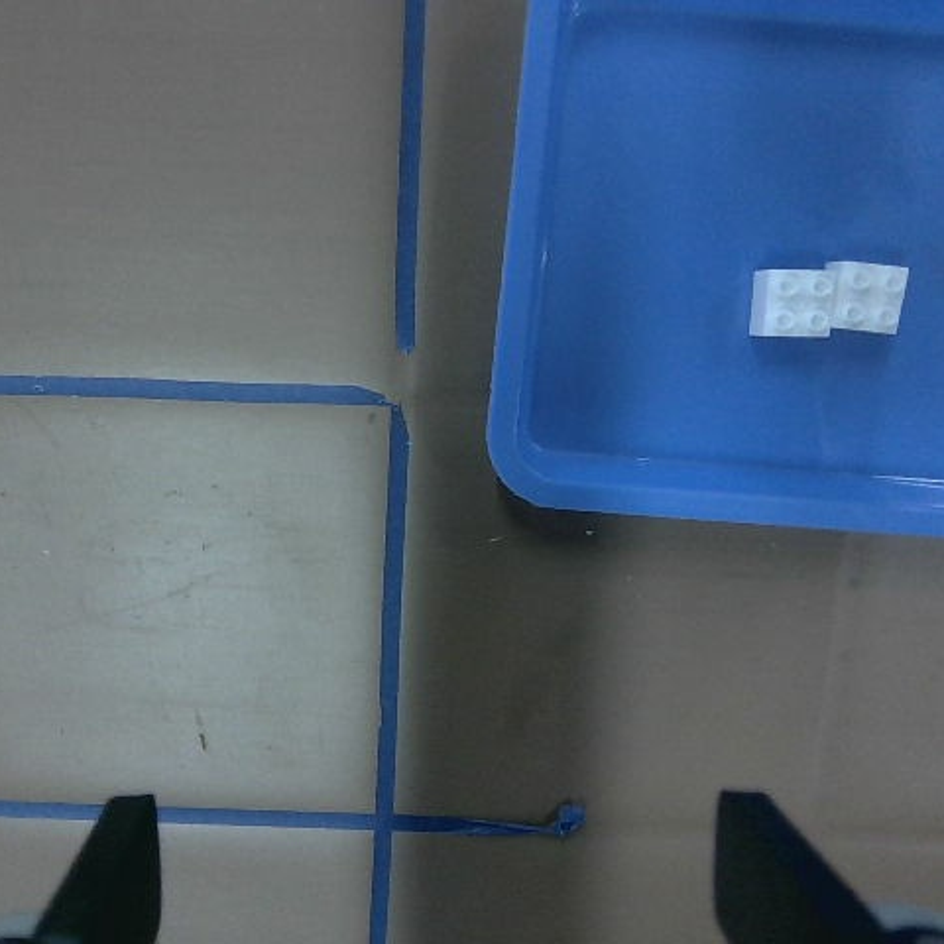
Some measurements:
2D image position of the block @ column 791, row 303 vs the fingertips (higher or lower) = Higher.
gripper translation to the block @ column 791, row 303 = 19.0 cm to the right, 11.0 cm up, 29.1 cm forward.
